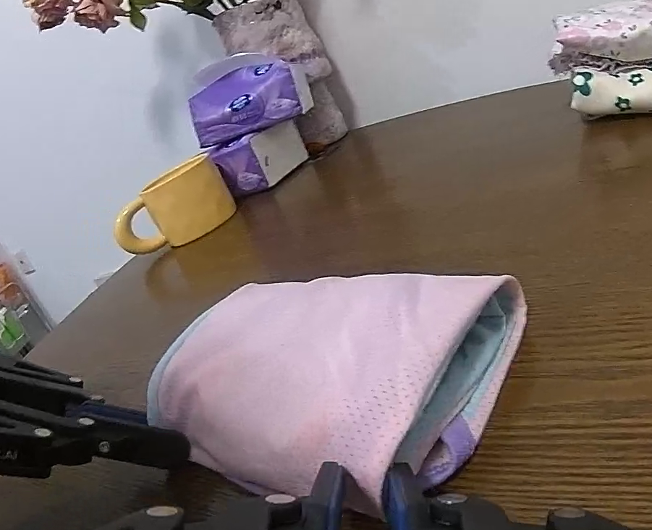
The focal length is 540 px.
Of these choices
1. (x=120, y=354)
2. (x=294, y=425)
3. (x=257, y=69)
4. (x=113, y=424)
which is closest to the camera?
(x=294, y=425)

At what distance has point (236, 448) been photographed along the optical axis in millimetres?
176

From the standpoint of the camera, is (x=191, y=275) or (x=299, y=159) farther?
(x=299, y=159)

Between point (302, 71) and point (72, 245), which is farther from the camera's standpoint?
point (72, 245)

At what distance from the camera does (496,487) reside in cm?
15.8

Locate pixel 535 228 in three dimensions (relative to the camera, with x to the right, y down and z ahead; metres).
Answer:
(0.123, -0.024, 0.303)

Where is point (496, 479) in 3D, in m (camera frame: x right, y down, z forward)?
(0.056, 0.069, 0.161)

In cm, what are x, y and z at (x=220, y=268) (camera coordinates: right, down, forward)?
(-9.4, 0.2, 47.8)

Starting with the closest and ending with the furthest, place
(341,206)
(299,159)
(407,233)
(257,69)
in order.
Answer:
(407,233) < (341,206) < (257,69) < (299,159)

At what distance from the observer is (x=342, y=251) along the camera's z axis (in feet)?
1.284

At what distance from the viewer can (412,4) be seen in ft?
2.270

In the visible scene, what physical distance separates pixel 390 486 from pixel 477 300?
0.081 m

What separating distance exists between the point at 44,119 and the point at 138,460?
123.4cm

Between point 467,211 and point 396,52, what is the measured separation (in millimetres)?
466

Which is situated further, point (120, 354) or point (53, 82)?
point (53, 82)

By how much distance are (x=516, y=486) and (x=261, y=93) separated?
0.557 metres

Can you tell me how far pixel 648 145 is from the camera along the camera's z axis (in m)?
0.348

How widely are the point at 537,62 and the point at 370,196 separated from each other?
0.364 m

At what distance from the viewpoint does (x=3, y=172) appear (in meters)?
1.402

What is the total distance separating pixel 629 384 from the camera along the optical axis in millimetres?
171

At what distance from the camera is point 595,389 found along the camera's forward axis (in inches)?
6.93

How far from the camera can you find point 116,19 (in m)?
0.652

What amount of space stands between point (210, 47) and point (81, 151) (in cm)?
49.4
